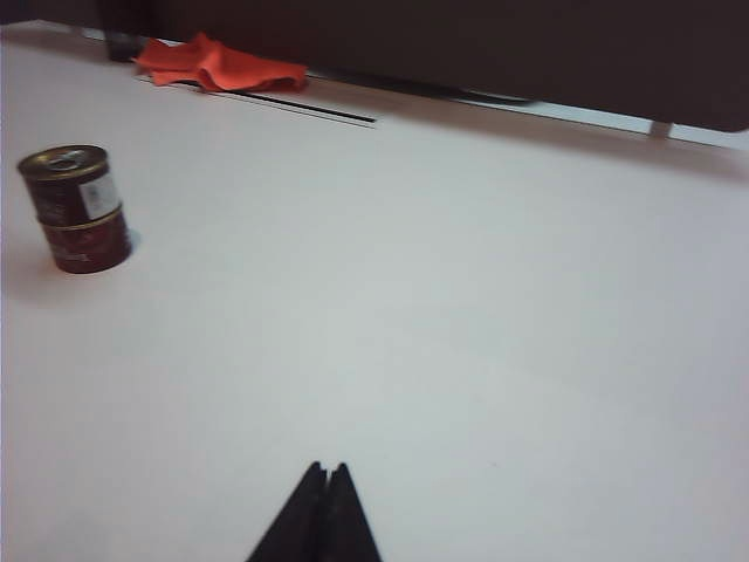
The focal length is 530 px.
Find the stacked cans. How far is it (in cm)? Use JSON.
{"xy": [76, 210], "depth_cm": 34.9}
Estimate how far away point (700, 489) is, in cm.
25.0
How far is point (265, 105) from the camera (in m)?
0.695
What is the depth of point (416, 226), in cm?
44.8
